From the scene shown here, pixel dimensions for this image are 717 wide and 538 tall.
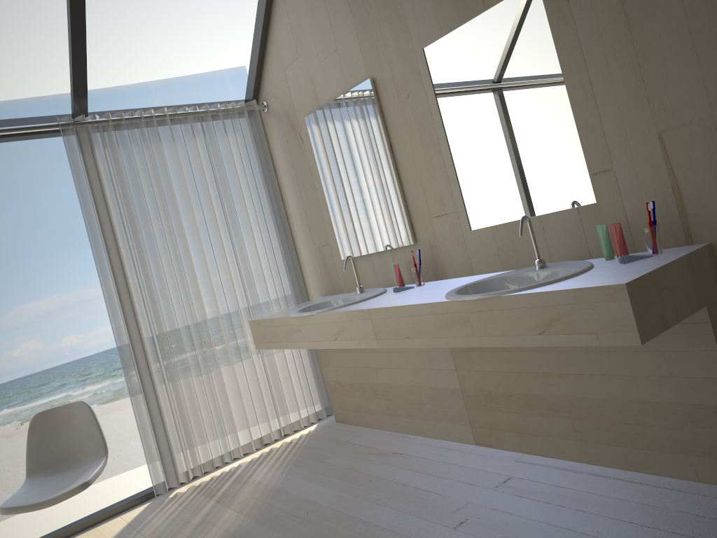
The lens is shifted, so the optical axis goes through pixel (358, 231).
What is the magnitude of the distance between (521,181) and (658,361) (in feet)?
2.84

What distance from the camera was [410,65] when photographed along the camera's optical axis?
2.93m

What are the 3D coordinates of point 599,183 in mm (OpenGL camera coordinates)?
(888, 177, -2288)

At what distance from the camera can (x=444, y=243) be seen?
9.80 feet

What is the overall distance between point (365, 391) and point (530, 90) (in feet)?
6.36

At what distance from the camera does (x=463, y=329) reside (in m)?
2.24

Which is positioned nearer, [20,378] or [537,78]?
[537,78]

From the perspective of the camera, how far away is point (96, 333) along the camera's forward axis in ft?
41.5

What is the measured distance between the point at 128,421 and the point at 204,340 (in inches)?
409

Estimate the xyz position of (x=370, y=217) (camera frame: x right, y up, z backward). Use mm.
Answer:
(66, 77, -3359)

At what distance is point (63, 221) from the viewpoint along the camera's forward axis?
12.6 m

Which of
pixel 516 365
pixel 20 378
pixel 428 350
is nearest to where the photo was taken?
pixel 516 365

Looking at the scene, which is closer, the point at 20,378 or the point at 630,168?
the point at 630,168

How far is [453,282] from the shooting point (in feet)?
9.24

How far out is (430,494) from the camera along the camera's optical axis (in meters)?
2.51

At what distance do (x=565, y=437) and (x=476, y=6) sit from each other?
5.86ft

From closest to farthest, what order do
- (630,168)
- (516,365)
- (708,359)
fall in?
(708,359) < (630,168) < (516,365)

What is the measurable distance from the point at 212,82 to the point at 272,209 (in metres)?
10.9

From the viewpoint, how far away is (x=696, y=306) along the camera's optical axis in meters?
1.90

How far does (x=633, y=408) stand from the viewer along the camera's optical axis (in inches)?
87.1

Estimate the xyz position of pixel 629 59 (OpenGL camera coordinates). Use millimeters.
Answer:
(920, 584, -2108)

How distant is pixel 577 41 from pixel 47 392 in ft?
41.4

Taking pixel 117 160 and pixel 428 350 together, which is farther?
pixel 117 160
